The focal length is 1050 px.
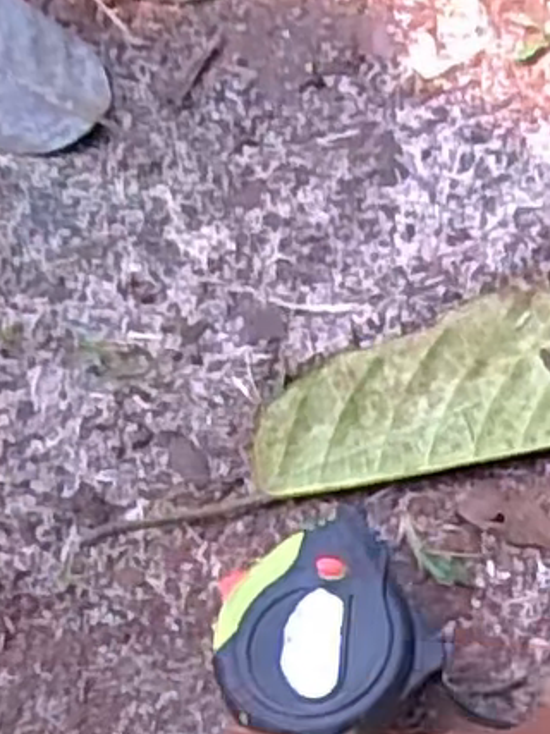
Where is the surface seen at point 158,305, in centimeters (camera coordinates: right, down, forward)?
(-5.3, -2.8, 49.2)

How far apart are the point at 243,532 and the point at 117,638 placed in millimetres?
68

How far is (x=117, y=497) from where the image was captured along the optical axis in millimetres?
455

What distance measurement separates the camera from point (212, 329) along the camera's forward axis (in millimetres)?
486

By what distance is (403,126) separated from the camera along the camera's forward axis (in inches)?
20.67

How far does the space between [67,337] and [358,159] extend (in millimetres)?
164

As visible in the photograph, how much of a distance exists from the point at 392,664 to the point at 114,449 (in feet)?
0.528

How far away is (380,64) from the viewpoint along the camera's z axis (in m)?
0.538

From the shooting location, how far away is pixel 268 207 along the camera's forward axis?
1.661ft

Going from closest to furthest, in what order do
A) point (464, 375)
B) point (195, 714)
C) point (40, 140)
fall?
point (195, 714) → point (464, 375) → point (40, 140)

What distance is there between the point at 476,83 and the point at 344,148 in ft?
0.252

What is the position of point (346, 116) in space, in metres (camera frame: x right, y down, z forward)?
(0.036, -0.123, 0.526)

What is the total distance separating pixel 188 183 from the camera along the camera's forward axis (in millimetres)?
518

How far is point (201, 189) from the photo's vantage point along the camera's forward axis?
0.517 meters

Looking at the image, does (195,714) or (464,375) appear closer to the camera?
(195,714)

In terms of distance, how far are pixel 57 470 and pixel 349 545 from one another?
0.141m

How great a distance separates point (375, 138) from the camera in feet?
1.709

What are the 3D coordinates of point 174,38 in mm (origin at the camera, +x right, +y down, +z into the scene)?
(-51, -167, 552)

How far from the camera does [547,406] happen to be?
0.448m

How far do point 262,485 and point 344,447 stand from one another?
3.9 cm

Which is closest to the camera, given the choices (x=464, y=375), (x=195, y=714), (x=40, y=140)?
(x=195, y=714)

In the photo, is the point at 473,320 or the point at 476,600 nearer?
the point at 476,600

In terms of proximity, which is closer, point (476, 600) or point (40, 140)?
point (476, 600)
